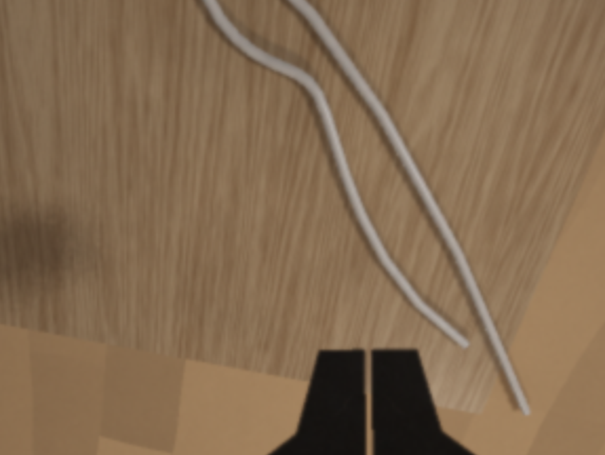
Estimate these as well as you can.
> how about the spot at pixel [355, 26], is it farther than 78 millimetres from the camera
yep
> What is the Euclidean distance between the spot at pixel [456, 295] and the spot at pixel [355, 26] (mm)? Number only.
105
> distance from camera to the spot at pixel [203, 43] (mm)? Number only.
174
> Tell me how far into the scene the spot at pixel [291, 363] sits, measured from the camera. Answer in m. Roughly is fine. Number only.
0.22
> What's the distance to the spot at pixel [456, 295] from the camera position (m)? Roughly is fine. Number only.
0.20
